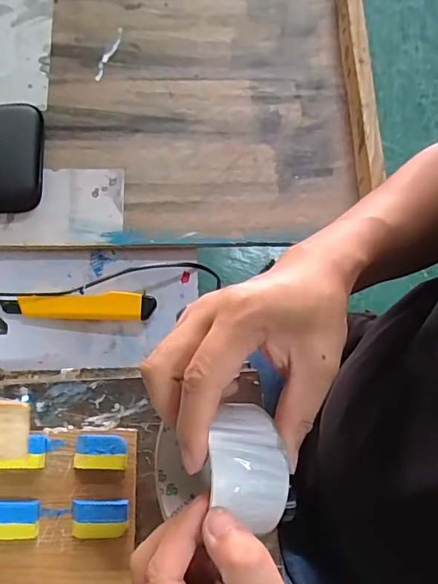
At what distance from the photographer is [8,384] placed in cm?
36.8

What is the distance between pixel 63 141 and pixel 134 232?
15.0 centimetres

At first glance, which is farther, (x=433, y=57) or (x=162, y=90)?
(x=433, y=57)

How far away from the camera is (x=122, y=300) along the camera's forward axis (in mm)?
478

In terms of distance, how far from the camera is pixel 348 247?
1.050 ft

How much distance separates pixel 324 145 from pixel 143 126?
0.214 meters

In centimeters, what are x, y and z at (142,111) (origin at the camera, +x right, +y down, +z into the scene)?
(-9.9, -20.5, 58.6)

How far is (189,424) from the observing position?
0.224 meters

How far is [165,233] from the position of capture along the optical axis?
0.518 m

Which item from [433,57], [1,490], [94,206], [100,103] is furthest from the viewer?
[433,57]

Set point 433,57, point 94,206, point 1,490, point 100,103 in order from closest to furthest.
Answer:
1. point 1,490
2. point 94,206
3. point 100,103
4. point 433,57

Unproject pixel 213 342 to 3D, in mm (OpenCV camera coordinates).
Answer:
(-5, 29, 235)

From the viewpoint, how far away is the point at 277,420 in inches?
10.02

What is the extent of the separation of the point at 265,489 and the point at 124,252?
0.346 m

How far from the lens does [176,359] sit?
0.800 ft

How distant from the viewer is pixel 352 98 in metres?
0.602

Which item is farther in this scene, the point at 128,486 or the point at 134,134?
the point at 134,134

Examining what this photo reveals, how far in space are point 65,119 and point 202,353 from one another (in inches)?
17.63

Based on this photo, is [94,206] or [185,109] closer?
[94,206]

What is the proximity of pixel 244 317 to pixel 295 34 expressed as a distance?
52.0 cm

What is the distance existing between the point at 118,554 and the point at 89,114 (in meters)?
0.495

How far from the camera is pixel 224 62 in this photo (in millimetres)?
624

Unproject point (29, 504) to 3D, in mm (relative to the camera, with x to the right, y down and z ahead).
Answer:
(-149, 168, 312)
